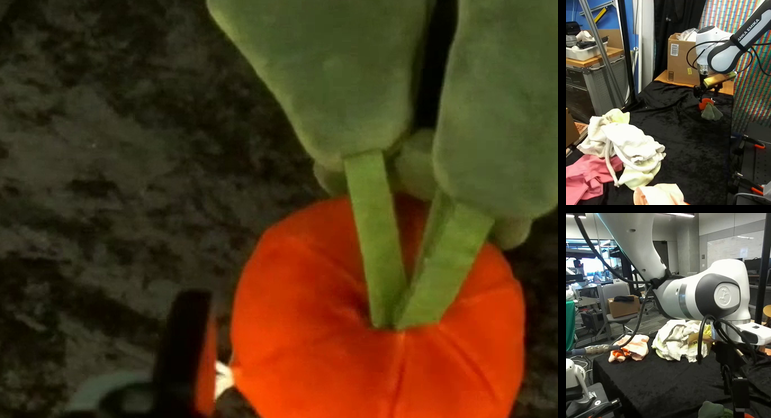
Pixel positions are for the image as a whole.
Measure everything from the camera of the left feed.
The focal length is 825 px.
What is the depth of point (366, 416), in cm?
19.8
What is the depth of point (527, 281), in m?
0.255
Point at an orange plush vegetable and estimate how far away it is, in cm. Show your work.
Pixel: (382, 383)
Endpoints: (234, 299), (517, 391)
Span in the image = sqrt((517 - 234)**2 + (391 - 299)**2) = 298 px
True span ~ 7.4 cm
Depth = focal length * true span / span in the image = 825 * 7.4 / 298 = 20.5 cm
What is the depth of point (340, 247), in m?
0.198
